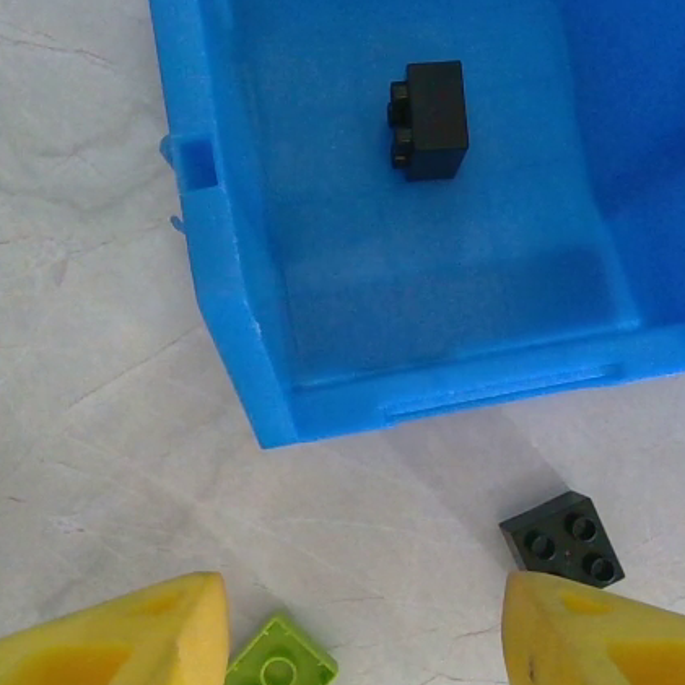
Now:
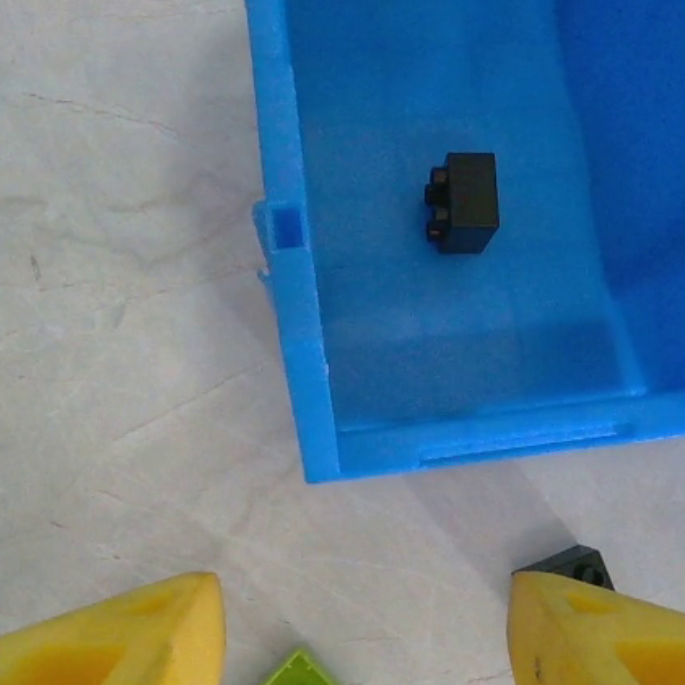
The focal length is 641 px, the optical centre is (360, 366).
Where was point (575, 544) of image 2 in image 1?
[566, 490]
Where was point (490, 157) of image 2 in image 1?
[456, 65]
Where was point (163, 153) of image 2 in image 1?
[94, 86]
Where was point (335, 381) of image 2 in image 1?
[300, 330]
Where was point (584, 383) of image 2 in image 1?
[573, 317]
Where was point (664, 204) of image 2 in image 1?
[656, 108]
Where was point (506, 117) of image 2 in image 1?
[478, 19]
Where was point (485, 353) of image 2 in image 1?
[463, 290]
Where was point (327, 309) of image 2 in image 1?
[287, 252]
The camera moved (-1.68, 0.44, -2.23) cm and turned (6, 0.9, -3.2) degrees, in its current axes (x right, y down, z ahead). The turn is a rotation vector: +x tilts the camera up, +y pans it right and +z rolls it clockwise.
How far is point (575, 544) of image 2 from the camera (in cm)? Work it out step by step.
Same point in image 1: (566, 490)
Lens distortion: small
Corrected for the turn = (566, 490) rotated by (-6, -0.9, 3.2) degrees = (551, 572)
Shift in y = 572 - 544 = 28 px
Pixels from centre = 572 - 366 = 206 px
Depth = (focal length · move down - pixels from centre · move ahead) / shift = (641 · 0.44 - 206 · (-2.23)) / 28 = (282.04 - (-459.38)) / 28 = 741.42 / 28 = 26.5 cm
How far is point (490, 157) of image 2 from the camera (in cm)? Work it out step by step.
Same point in image 1: (456, 65)
Lens distortion: small
Corrected for the turn = (456, 65) rotated by (-6, -0.9, 3.2) degrees = (456, 149)
Shift in x = 456 - 490 = -34 px
Pixels from centre = 456 - 360 = 96 px
Depth = (focal length · move right - pixels from centre · move ahead) / shift = (641 · (-1.68) - 96 · (-2.23)) / (-34) = (-1076.88 - (-214.08)) / (-34) = -862.8 / (-34) = 25.4 cm
